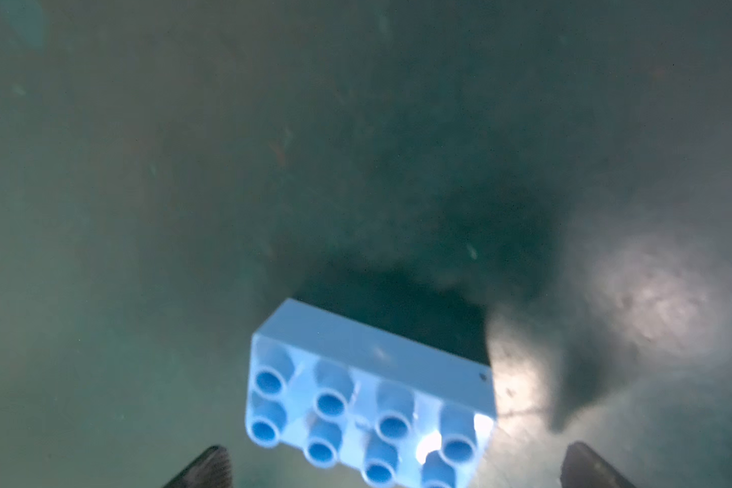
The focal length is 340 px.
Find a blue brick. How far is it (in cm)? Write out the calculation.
Position in the image: (386, 407)
Endpoints: (250, 365), (487, 445)
Apparent span = sqrt((487 - 250)**2 + (445 - 365)**2) = 250 px
True span ~ 6.0 cm
Depth = focal length * true span / apparent span = 340 * 6.0 / 250 = 8.2 cm
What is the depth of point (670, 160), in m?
0.073
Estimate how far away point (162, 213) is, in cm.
10.0
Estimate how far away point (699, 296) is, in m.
0.082
